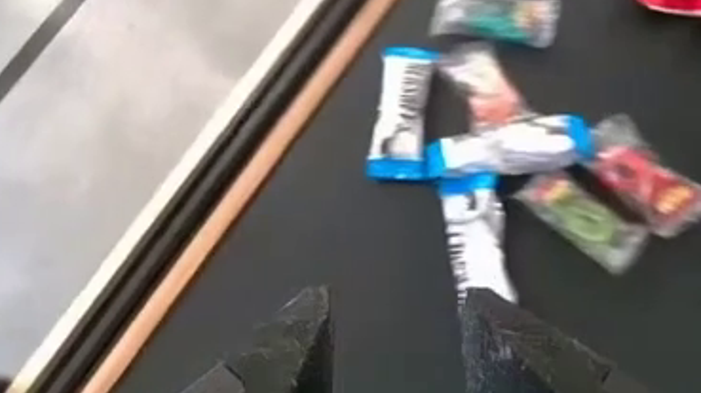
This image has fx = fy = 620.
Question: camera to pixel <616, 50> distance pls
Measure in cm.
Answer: 38 cm

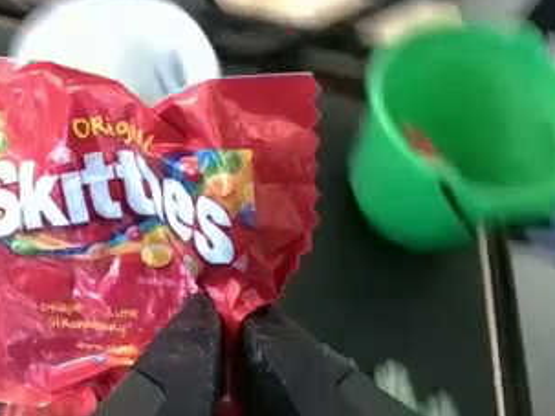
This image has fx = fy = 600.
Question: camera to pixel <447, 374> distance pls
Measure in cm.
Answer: 49 cm

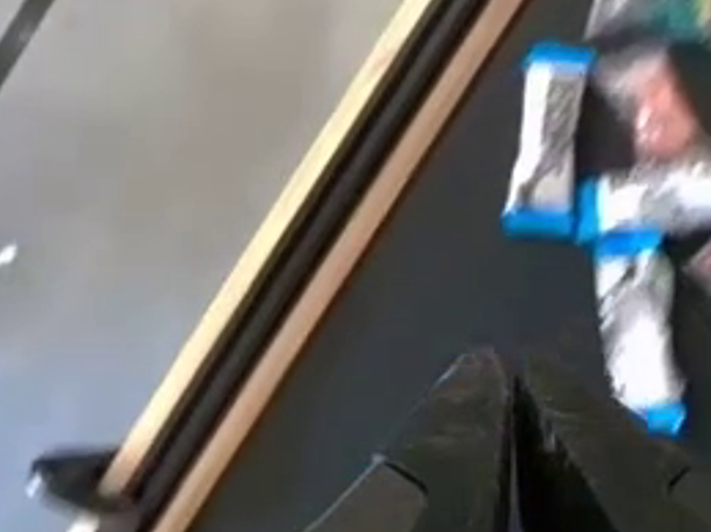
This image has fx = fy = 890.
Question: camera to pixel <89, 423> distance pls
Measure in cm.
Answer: 164 cm

